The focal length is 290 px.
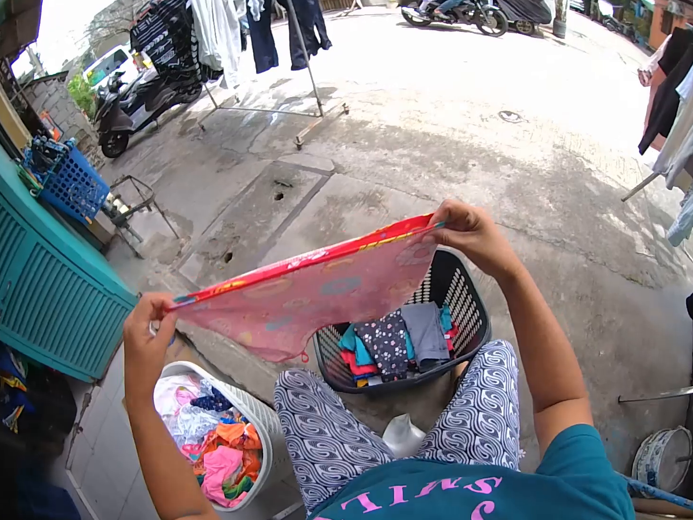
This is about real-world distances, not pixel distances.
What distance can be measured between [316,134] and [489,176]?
121.2 cm

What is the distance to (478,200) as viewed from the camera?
141.4cm

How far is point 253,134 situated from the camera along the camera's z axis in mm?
2233

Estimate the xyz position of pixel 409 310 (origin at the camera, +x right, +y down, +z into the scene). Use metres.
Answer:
(0.206, 0.163, 0.932)

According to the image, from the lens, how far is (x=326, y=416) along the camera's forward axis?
0.503m

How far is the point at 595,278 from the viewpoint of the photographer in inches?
39.73

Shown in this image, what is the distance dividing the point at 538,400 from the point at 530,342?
8.2 centimetres

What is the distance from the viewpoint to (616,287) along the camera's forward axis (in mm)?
936

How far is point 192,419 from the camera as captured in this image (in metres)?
0.621

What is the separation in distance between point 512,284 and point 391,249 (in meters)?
0.149

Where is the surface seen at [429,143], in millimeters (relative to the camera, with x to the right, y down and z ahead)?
(519, -747, 1714)

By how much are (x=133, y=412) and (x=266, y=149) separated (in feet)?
6.732

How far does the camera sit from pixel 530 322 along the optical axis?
294 mm

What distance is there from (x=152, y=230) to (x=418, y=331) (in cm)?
159.0

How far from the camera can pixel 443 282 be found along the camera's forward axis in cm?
89.3

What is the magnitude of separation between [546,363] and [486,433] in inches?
9.35

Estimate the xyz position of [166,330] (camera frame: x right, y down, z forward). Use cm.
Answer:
(-20.1, 7.5, 27.5)

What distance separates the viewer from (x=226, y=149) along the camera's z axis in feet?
7.148
